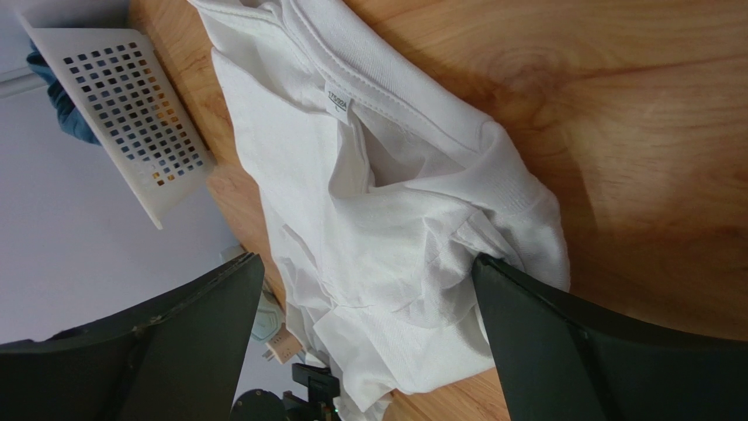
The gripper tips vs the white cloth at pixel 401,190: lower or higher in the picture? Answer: The gripper tips are lower in the picture.
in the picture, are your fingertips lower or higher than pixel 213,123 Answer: The fingertips are lower in the picture.
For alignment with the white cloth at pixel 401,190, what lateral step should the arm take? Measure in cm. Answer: The off-center distance of the white cloth at pixel 401,190 from the gripper centerline is 1.2 cm to the right.
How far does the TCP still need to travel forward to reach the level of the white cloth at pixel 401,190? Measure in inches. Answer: Looking down the gripper's axis, the fingertips are behind the white cloth at pixel 401,190 by 0.3 in.
